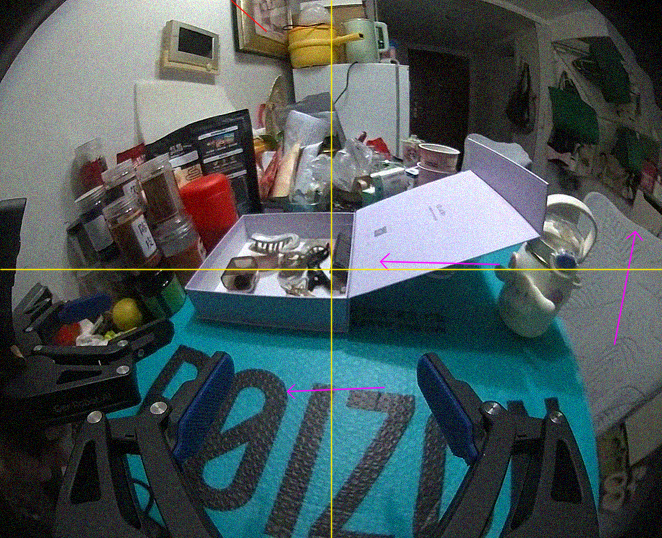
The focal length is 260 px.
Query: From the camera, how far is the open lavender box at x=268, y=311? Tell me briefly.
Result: 310 mm from the camera.
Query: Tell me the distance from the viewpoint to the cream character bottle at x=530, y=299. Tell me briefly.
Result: Somewhere near 224 mm.
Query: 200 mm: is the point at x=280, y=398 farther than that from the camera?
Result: yes
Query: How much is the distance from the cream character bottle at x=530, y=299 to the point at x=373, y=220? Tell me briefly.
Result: Around 251 mm, point to point.
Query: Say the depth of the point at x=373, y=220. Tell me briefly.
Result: Approximately 377 mm.
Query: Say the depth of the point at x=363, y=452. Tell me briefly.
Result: Depth: 198 mm.
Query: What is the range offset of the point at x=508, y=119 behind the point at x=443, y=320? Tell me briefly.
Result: Around 1141 mm deeper.
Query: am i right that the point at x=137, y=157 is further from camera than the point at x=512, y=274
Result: yes
